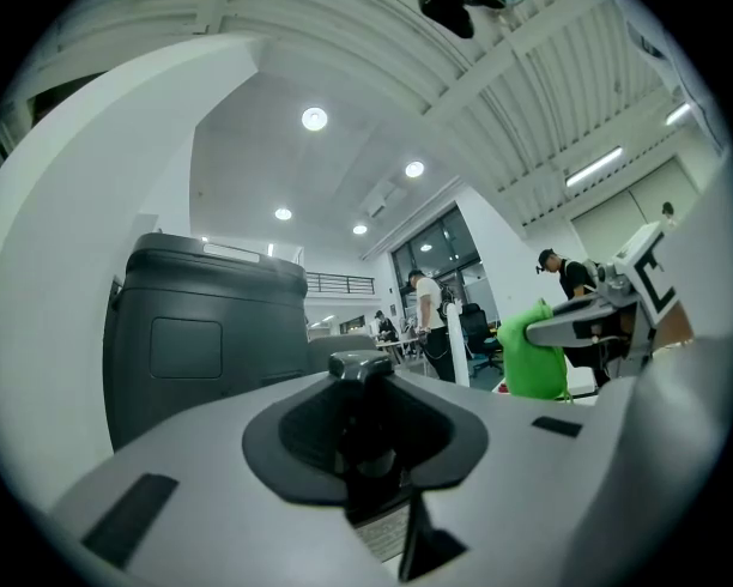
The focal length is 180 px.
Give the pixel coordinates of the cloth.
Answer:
(535, 356)

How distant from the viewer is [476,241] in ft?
13.478

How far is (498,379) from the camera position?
192.0cm

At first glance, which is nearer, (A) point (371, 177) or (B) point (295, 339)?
(B) point (295, 339)

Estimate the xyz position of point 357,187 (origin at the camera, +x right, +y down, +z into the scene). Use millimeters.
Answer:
(-230, -2886, 4446)

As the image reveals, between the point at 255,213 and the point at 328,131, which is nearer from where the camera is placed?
the point at 328,131

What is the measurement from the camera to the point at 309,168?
367.2 centimetres

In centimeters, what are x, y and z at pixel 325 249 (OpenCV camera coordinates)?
(-151.6, -160.8, 639.3)

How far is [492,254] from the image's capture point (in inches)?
149.86

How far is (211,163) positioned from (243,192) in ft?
3.632

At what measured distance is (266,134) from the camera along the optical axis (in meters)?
2.655

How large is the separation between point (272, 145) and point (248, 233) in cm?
286.8

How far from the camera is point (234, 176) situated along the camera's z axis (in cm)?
324.8

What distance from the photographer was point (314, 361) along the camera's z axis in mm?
661

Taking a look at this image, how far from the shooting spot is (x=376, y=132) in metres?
3.058

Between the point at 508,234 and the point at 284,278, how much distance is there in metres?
4.829

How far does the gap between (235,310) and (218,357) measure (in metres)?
0.112

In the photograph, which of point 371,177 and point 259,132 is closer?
point 259,132
